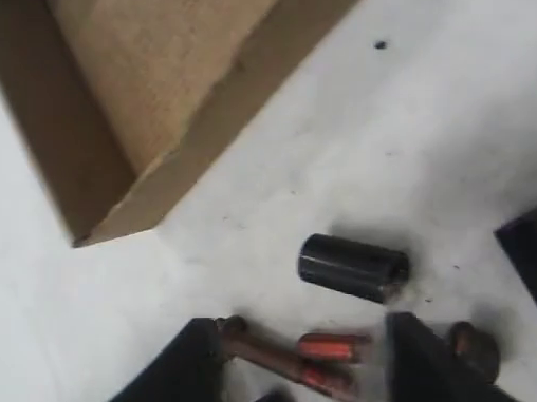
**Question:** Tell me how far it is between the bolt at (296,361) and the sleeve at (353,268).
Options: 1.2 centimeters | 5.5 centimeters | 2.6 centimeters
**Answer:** 5.5 centimeters

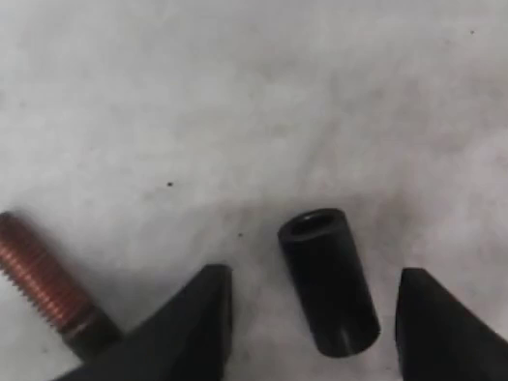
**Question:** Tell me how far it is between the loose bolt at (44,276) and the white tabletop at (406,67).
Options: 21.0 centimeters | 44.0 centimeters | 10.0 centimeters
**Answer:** 10.0 centimeters

